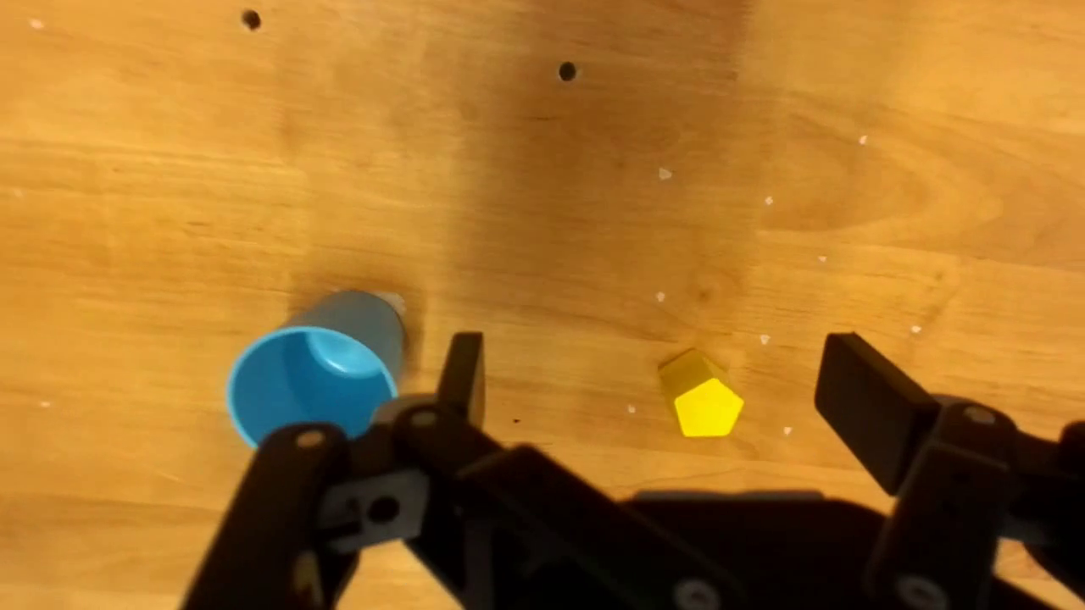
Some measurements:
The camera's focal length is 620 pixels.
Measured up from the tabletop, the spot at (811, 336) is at 0 cm.
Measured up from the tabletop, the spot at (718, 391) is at 4 cm.
